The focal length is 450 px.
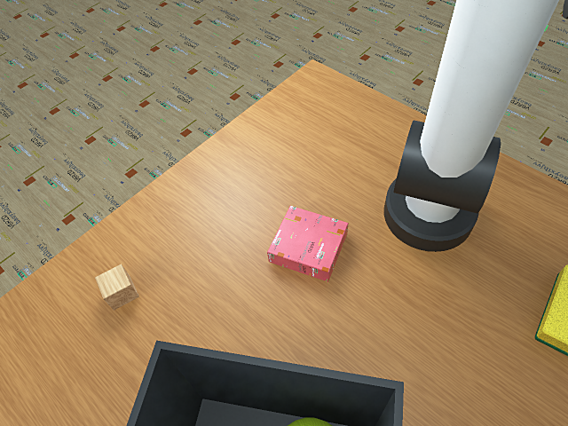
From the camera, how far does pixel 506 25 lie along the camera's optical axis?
33.0 centimetres

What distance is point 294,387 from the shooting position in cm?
39.3

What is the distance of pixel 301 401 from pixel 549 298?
335mm

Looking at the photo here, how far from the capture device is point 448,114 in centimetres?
42.9

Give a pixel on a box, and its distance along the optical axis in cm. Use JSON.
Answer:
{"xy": [308, 243], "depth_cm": 58.7}

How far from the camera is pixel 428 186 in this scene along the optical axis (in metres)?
0.522

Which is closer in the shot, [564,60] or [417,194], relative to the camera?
[417,194]

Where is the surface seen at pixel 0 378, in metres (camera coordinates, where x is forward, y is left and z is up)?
(0.536, 0.335, -0.195)

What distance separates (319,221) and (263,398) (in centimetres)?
24.2

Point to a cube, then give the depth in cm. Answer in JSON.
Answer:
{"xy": [116, 287], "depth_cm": 55.8}

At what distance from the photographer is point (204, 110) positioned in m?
2.176

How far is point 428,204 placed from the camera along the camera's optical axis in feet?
1.842

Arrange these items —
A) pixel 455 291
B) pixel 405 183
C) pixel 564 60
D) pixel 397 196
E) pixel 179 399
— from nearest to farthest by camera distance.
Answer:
1. pixel 179 399
2. pixel 405 183
3. pixel 455 291
4. pixel 397 196
5. pixel 564 60

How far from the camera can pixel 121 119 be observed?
2174mm

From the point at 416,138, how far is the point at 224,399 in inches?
14.13

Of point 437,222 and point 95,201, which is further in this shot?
point 95,201

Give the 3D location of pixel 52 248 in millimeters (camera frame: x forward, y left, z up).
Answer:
(1765, 899, -140)

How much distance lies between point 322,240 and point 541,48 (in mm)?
2291

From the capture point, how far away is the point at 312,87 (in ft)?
2.640
